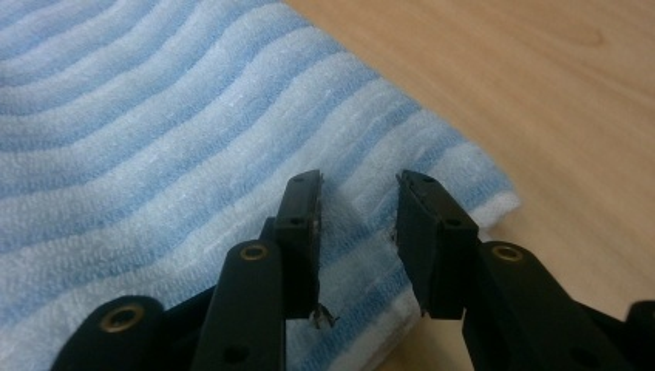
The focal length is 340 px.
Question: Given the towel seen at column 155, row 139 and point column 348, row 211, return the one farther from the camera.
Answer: towel seen at column 155, row 139

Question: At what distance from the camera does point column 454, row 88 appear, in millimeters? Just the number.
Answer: 139

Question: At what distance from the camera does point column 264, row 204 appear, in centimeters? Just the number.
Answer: 10.7

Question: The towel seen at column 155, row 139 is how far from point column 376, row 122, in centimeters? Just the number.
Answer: 8.4

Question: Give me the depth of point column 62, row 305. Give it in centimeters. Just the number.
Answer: 9.2

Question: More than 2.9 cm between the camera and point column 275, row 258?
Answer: Yes

